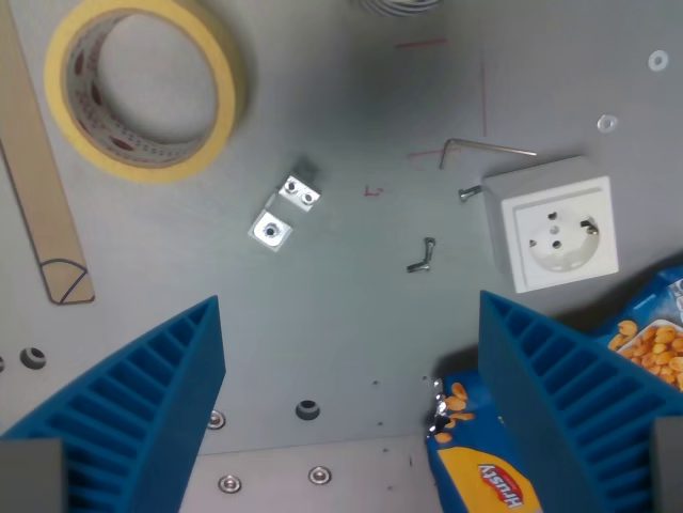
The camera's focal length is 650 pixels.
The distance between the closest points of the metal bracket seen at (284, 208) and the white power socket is 3.9 inches.
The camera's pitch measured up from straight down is 22 degrees.
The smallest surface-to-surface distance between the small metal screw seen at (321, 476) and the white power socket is 8.2 inches.
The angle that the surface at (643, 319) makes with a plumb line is 76 degrees.
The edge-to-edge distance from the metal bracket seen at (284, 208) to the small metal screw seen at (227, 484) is 7.8 inches.
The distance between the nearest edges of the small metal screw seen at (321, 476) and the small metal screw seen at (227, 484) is 2.0 inches.
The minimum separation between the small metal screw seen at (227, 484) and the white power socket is 10.2 inches.
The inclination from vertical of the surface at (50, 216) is 90 degrees.
